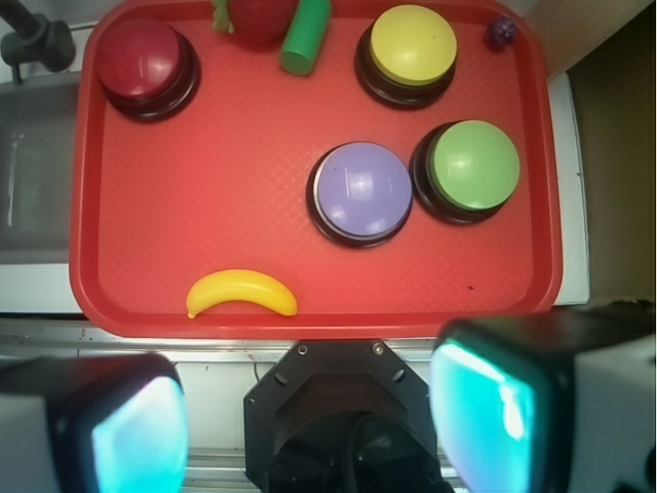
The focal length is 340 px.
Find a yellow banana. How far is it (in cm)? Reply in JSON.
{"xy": [242, 294], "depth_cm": 25.8}
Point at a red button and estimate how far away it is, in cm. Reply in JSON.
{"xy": [140, 58], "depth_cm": 25.1}
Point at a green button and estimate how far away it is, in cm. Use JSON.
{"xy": [474, 165], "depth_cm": 25.3}
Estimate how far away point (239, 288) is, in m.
0.257
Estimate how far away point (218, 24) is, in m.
0.274
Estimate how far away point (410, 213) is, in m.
0.268
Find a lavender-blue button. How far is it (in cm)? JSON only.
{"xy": [362, 191], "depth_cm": 25.0}
